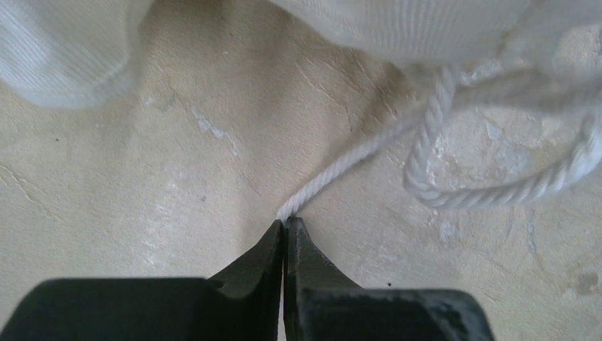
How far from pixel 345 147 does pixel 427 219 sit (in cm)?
5.5

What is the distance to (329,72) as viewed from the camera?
143mm

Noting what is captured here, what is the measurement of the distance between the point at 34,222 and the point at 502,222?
0.775ft

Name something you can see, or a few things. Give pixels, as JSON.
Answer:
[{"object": "white cord", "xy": [355, 160]}]

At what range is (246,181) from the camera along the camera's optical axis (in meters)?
0.150

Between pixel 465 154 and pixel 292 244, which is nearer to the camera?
pixel 292 244

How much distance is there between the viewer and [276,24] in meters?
0.140

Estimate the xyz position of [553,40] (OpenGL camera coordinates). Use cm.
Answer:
(11.7, 6.2, -14.2)

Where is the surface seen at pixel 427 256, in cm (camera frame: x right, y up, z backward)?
(6.2, -4.3, -15.6)

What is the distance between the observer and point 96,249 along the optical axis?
15.3 centimetres

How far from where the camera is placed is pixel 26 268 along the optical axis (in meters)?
0.154

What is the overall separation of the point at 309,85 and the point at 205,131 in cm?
5.4

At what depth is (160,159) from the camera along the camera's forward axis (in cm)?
14.7

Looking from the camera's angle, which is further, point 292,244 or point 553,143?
point 553,143

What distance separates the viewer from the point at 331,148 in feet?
0.485

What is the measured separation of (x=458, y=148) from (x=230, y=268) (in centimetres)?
12.1

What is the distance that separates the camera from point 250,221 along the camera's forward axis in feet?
0.500
